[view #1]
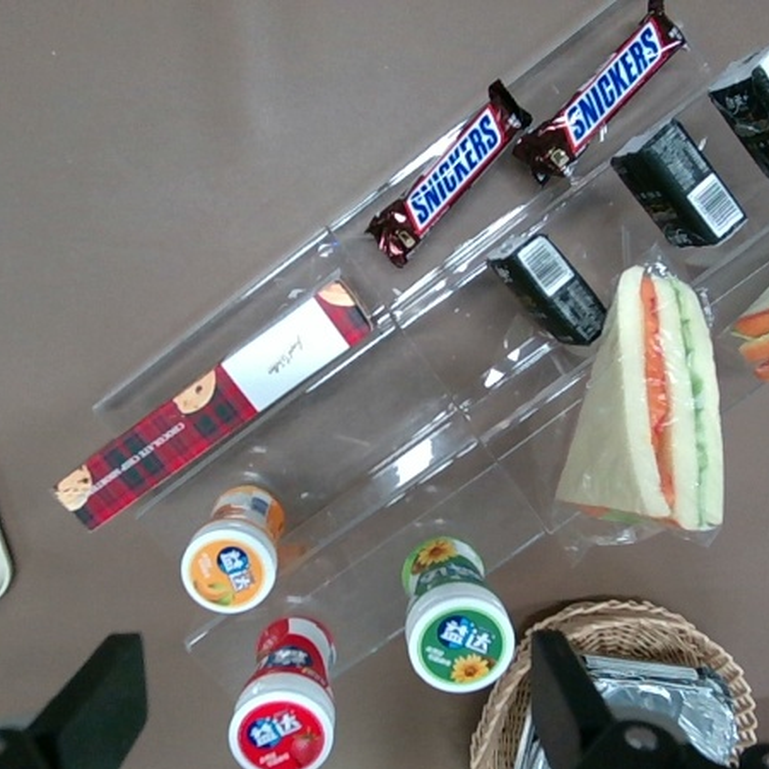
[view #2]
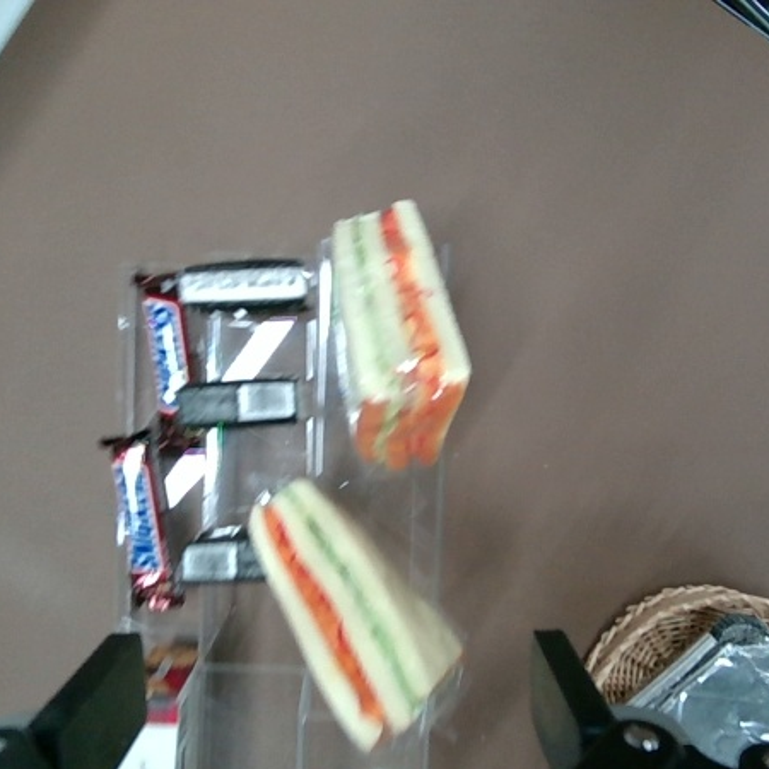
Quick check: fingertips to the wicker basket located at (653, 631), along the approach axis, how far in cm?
34.6
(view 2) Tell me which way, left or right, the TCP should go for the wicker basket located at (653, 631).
right
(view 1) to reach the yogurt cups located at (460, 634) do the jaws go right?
yes
